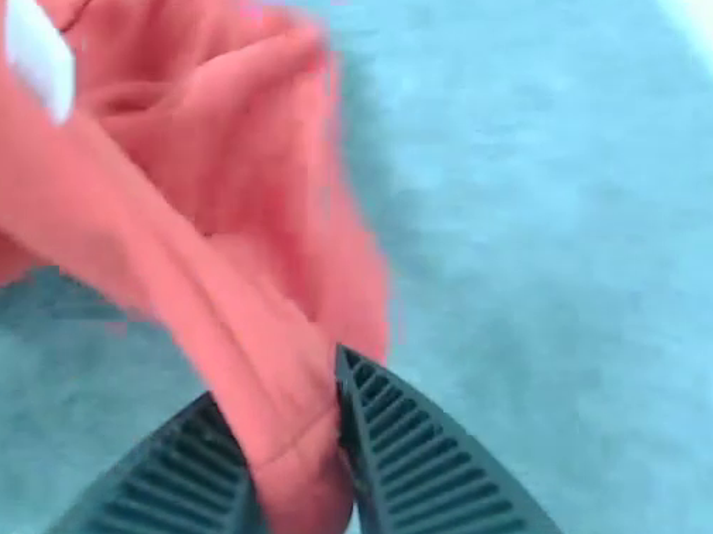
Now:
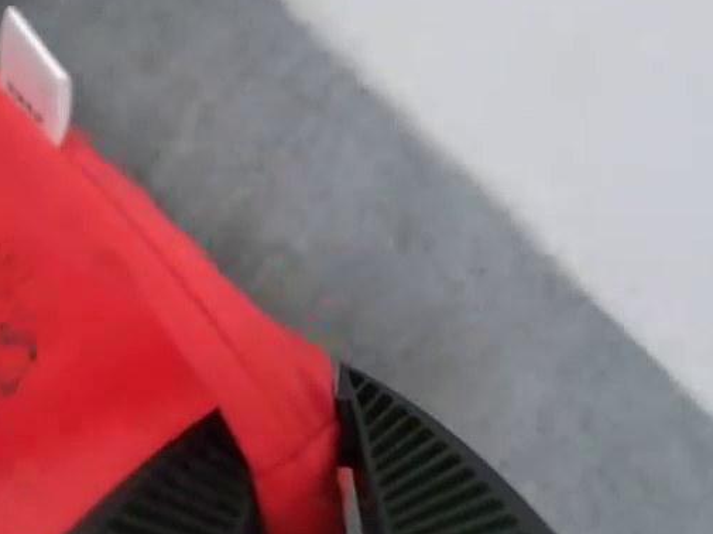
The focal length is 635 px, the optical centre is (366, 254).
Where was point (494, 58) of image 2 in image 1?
out of view
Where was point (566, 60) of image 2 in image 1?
out of view
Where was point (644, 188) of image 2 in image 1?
out of view
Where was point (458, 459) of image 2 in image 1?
on the gripper
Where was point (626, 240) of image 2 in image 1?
out of view
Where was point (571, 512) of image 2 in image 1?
out of view
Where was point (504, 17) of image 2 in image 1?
out of view
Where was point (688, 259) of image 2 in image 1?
out of view
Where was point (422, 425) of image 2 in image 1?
on the gripper
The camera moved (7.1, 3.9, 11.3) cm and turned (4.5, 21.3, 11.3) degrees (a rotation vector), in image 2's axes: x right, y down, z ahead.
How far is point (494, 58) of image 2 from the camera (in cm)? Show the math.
Match in image 1: out of view, so can't triangulate
Estimated depth ≈ 27.9 cm
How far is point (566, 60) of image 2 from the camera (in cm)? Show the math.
Match in image 1: out of view, so can't triangulate
Estimated depth ≈ 26.6 cm
